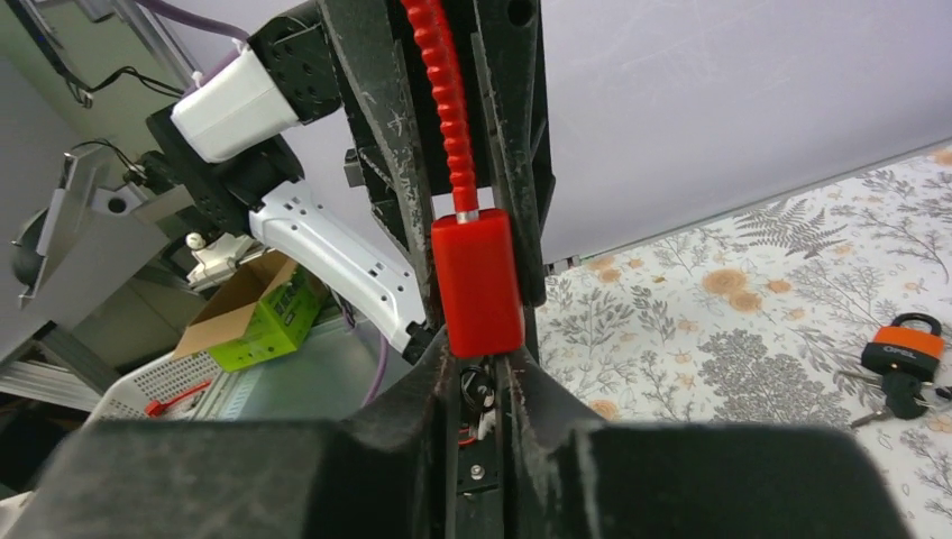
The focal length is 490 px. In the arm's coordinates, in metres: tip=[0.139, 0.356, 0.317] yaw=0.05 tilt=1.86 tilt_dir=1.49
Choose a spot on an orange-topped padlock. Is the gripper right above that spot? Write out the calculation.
Orange-topped padlock: at (904, 350)
Where the gripper would land: (477, 334)
Offset right in the picture ~ 0.244 m
Offset up in the picture ~ 0.175 m (measured in the arm's xy plane; from this camera angle, the point appears below the landing spot)
Picture right, in the arm's axes = (cos(yaw), sin(yaw)) = (cos(0.05), sin(0.05)) = (0.999, 0.050)
Picture up, in the arm's axes = (-sin(yaw), cos(yaw)) = (-0.050, 0.999)
Move = offset right * picture right + offset up * picture up = 0.244 * (0.999, 0.050) + 0.175 * (-0.050, 0.999) = (0.235, 0.187) m
New position = tip + move = (0.139, 0.356) + (0.235, 0.187) = (0.374, 0.543) m
Length of the move = sqrt(0.235**2 + 0.187**2) = 0.300 m
Lined up (within 0.02 m)? 0.300 >= 0.02, so no
